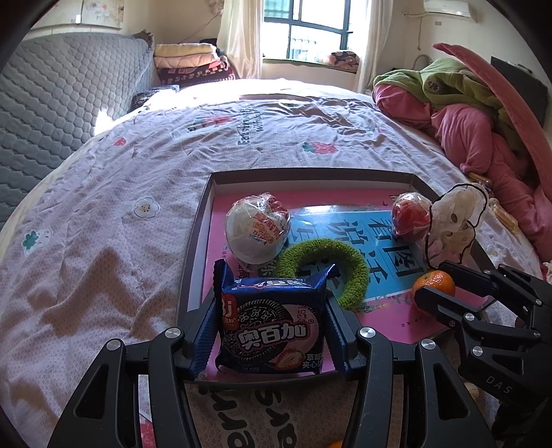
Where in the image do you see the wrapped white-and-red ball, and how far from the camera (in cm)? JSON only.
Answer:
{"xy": [257, 228], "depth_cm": 15.4}

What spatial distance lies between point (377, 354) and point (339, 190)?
0.240m

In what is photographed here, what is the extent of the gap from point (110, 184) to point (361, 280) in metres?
0.358

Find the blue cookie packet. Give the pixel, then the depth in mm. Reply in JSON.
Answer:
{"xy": [272, 327], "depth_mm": 95}

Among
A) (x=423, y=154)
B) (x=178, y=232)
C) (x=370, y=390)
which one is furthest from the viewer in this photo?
(x=423, y=154)

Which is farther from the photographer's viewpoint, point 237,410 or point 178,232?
point 178,232

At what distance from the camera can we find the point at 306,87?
107.6cm

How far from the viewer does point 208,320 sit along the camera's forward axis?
0.086 metres

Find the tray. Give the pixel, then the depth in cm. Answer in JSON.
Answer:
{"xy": [198, 237], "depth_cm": 18.1}

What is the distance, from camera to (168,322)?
0.145 meters

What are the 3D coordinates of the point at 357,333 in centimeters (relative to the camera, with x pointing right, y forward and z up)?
(3.3, 7.3, -3.8)

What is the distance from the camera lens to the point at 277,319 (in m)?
0.096

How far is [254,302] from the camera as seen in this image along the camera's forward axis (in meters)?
0.097

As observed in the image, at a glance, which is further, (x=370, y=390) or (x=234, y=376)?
(x=234, y=376)

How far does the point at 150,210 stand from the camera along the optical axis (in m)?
0.222

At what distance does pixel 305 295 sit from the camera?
0.325 feet

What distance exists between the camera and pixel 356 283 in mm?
148

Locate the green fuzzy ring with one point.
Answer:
(357, 274)

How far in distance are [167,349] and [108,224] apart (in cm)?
21.2

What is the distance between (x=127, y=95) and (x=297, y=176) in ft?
3.740

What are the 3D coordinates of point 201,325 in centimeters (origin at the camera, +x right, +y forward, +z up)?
(-3.0, 8.1, -3.8)
